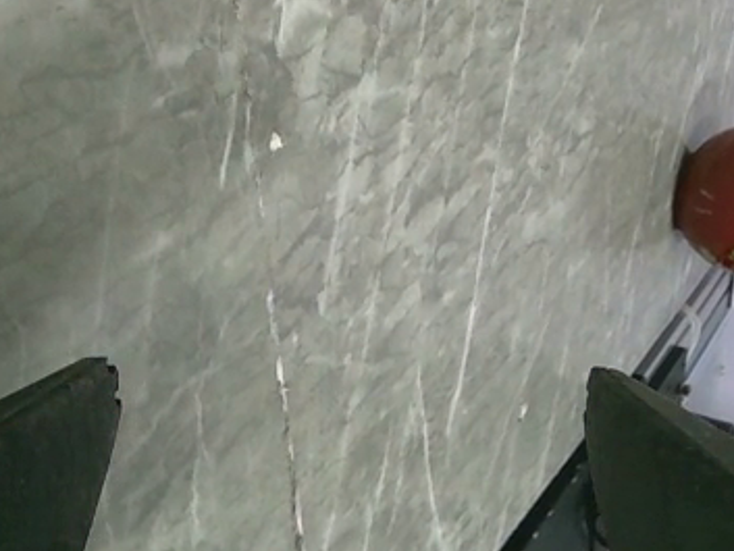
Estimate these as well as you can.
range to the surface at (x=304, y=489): 27.3 centimetres.
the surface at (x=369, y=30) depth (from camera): 25.4 centimetres.
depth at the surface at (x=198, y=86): 20.2 centimetres.
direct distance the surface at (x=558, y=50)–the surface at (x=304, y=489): 22.9 centimetres.
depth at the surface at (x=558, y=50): 37.3 centimetres.
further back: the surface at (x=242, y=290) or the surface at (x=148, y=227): The surface at (x=242, y=290).
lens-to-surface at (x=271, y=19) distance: 21.9 centimetres.
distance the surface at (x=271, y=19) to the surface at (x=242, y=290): 7.4 centimetres.
